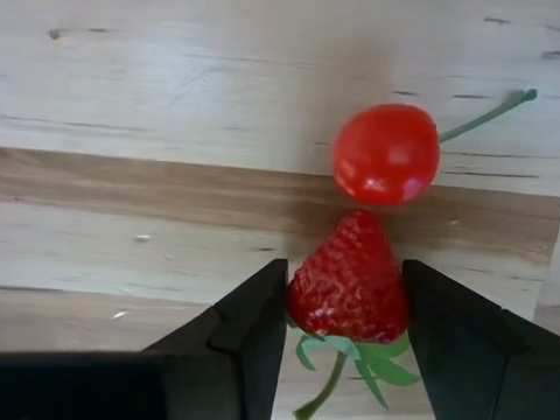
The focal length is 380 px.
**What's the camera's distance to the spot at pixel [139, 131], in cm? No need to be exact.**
11

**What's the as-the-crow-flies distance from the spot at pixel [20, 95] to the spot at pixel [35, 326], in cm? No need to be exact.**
7

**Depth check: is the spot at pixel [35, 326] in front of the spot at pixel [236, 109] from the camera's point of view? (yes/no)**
no

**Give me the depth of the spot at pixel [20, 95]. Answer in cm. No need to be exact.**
11

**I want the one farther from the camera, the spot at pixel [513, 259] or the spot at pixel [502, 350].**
spot at pixel [513, 259]

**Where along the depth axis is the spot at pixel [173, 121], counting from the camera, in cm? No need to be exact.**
10

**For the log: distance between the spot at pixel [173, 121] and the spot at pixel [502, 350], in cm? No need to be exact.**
9

